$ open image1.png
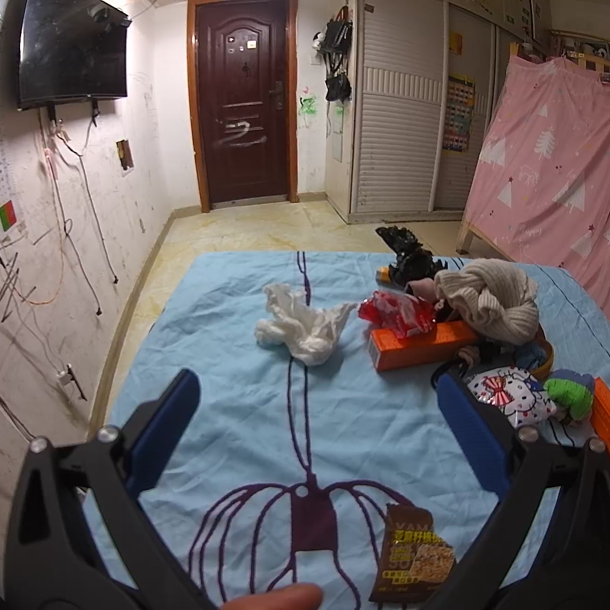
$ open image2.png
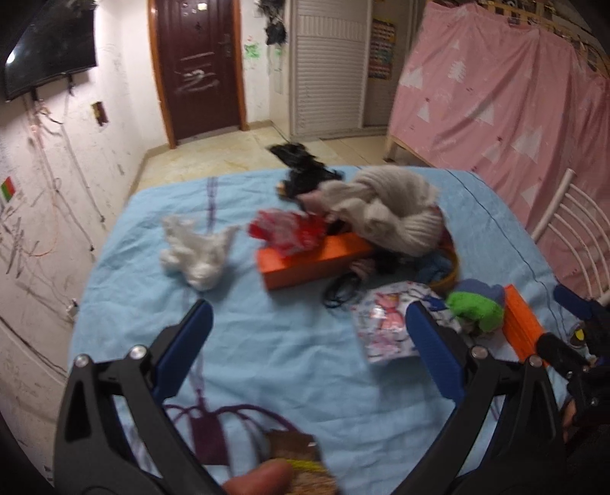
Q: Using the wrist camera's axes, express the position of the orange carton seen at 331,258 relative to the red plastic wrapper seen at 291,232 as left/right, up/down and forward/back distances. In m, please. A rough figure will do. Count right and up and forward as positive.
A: [0.03, -0.02, 0.01]
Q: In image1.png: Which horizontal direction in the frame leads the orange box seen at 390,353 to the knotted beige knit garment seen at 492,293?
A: right
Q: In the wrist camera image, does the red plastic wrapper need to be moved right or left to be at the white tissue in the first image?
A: left
